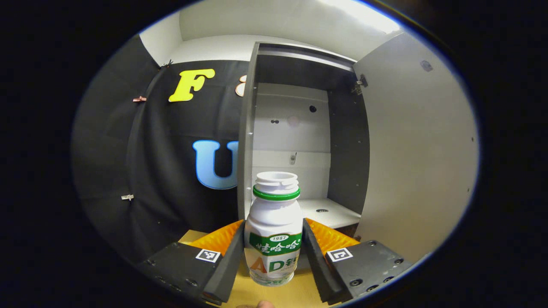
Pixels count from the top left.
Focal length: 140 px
Q: What depth does the camera see the grey cabinet seen at (x=295, y=141) at?
A: It's 0.594 m away.
Q: What depth does the camera see the surface at (x=263, y=179) at?
A: It's 0.104 m away.
Q: What depth does the camera see the white bottle seen at (x=274, y=228) at?
A: It's 0.094 m away.
Q: What depth does the camera see the surface at (x=314, y=113) at?
A: It's 0.615 m away.
Q: What depth does the camera see the surface at (x=302, y=220) at?
A: It's 0.111 m away.
